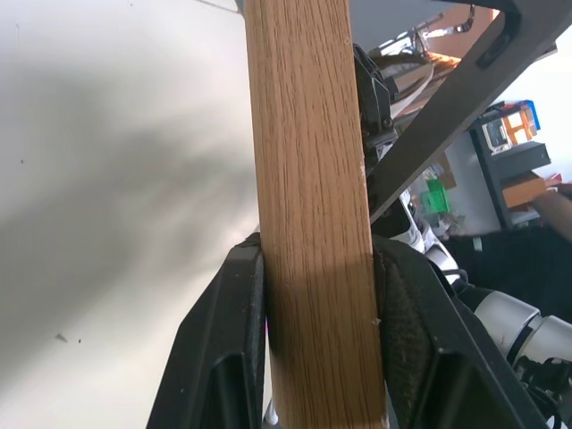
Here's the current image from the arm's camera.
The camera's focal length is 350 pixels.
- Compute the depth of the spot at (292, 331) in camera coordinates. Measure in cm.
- 7.9 centimeters
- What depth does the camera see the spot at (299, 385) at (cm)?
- 7.8 centimeters
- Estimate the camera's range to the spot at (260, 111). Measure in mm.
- 91 millimeters
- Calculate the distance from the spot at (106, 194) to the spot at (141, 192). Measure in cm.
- 2.8 centimeters
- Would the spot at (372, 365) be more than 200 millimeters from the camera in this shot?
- No
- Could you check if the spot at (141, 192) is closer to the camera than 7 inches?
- No
